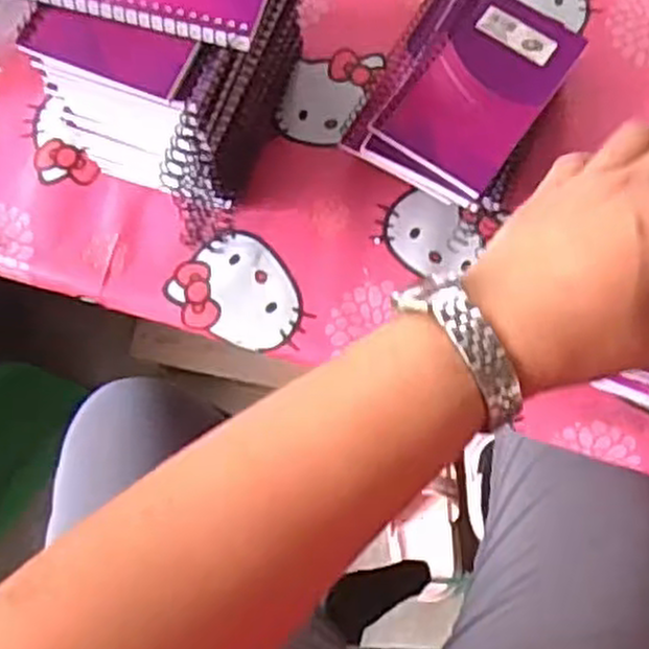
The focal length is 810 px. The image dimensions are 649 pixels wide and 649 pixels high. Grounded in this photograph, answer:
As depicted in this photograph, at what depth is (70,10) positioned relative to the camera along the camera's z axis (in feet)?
1.287

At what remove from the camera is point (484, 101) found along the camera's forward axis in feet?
1.604

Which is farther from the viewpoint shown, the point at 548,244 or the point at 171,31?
the point at 171,31

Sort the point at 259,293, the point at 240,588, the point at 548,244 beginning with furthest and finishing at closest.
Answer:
the point at 259,293 > the point at 548,244 > the point at 240,588

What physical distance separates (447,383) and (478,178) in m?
0.229

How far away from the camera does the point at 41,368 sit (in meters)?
1.281

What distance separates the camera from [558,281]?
29.4 centimetres

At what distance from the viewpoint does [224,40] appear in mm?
382

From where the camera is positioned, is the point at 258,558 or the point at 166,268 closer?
the point at 258,558

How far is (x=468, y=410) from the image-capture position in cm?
28.7

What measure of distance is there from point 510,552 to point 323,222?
24.5cm

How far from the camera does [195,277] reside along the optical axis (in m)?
0.513

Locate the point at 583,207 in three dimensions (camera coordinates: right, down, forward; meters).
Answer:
(0.100, -0.045, 0.308)

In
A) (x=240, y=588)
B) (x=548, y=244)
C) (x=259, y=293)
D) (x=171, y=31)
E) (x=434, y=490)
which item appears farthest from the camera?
(x=434, y=490)

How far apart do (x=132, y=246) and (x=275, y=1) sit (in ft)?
0.579

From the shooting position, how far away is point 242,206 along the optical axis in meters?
0.516

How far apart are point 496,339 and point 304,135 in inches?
11.47

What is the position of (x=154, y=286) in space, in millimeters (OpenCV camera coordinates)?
(-107, -24, 516)

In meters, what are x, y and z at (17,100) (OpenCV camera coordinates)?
(-0.205, -0.150, 0.545)

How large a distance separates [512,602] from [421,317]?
294 mm

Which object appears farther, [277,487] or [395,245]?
[395,245]

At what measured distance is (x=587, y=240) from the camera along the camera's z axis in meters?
0.298

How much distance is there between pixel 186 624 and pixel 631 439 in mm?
317
